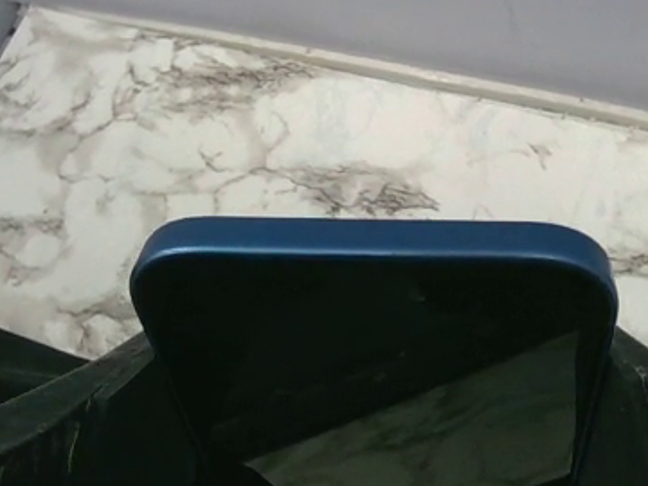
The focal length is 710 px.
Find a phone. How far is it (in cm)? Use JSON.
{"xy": [398, 373], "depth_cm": 11.1}
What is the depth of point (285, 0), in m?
0.451
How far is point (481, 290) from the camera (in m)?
0.099
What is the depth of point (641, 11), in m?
0.324
